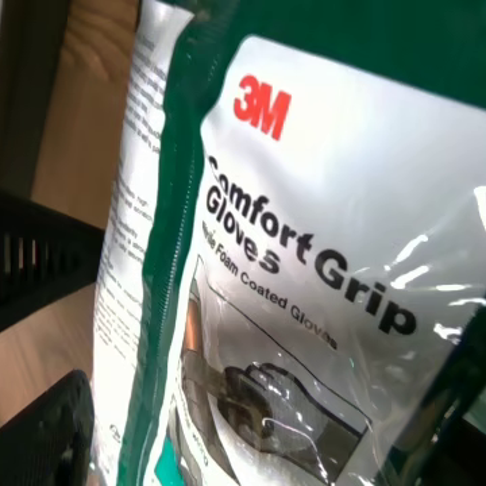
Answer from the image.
What move in the plane at right angles to the fingers makes the tool tip face the package at (385, 147) head-on? Measure in centimetres. No need to be exact. Answer in a sentence.
For a straight-on approach to the package at (385, 147), shift the end effector 3 centimetres right and 6 centimetres up.
